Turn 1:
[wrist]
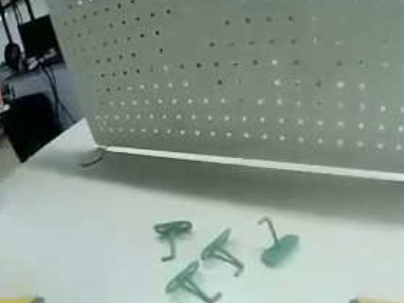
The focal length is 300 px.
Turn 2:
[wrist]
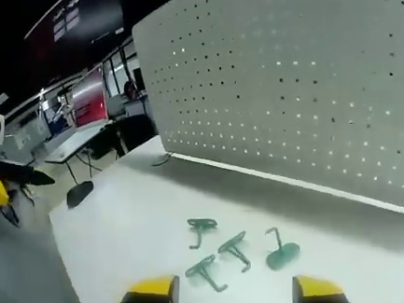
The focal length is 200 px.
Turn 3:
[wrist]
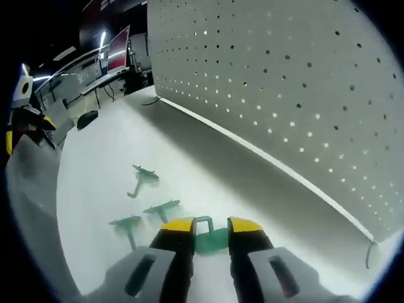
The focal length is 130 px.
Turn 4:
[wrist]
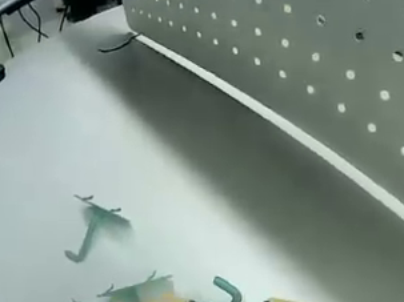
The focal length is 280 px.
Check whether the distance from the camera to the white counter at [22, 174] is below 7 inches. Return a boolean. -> False
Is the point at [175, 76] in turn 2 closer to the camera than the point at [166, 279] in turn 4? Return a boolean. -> False
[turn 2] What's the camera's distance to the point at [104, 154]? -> 136.6 inches
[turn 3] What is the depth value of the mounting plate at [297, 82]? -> 4.2 inches
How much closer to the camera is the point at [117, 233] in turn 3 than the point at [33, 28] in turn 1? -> 91.8 inches
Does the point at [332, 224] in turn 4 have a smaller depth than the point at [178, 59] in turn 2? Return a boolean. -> True
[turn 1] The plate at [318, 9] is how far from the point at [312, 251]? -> 10.0 inches
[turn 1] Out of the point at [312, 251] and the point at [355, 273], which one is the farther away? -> The point at [312, 251]
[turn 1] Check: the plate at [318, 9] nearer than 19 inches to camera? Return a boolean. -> True
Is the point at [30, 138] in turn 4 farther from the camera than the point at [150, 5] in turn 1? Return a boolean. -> False
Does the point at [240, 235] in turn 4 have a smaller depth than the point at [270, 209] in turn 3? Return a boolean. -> False
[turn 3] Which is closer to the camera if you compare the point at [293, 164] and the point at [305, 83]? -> The point at [305, 83]
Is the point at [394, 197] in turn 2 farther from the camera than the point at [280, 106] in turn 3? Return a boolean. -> True
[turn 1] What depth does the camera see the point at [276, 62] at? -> 13.4 inches
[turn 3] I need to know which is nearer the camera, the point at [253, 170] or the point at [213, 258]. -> The point at [213, 258]
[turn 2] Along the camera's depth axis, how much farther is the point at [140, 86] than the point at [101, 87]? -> 83.0 inches
